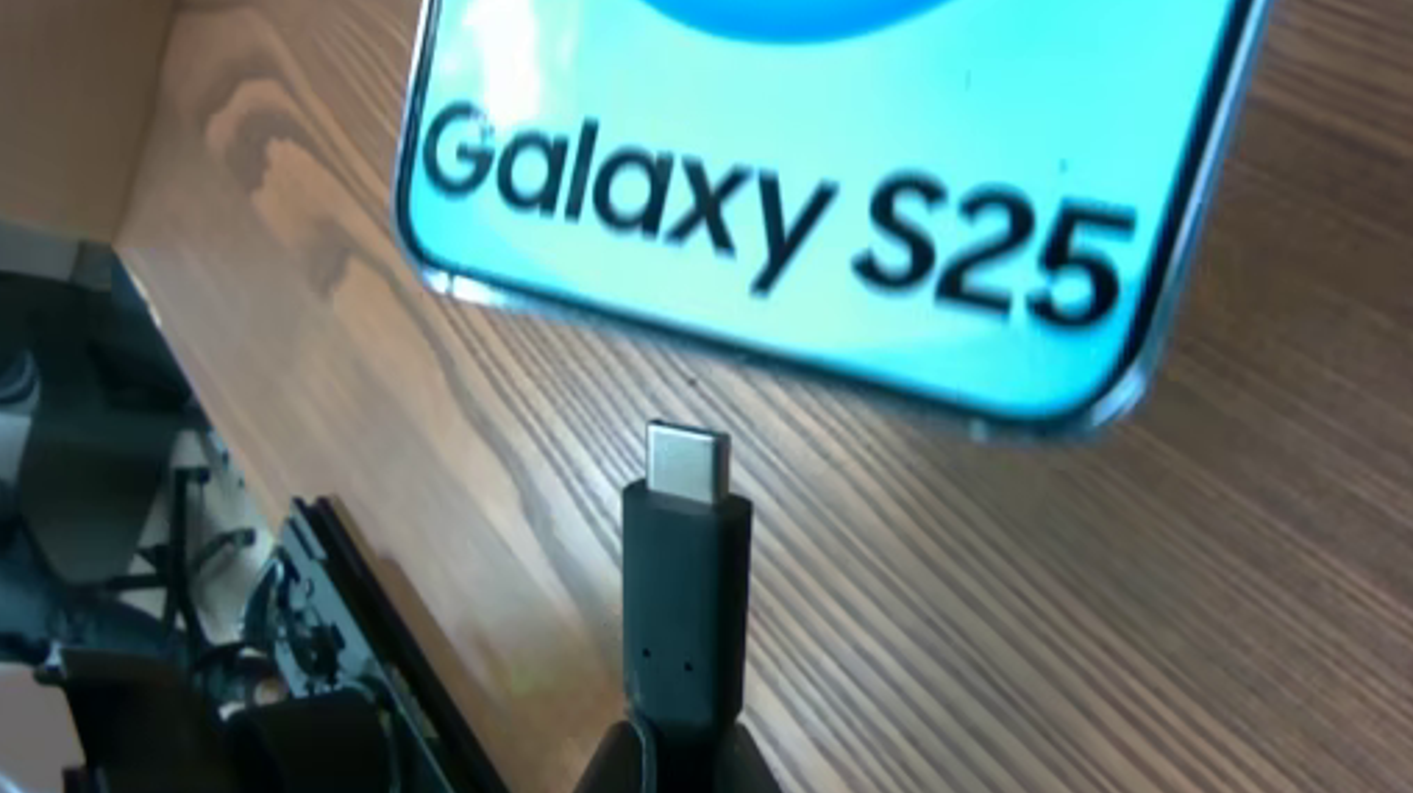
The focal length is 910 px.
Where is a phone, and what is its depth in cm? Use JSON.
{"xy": [835, 154], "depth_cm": 6.8}
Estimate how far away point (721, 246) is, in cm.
7.2
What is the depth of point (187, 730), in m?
0.331
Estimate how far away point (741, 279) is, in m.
0.071
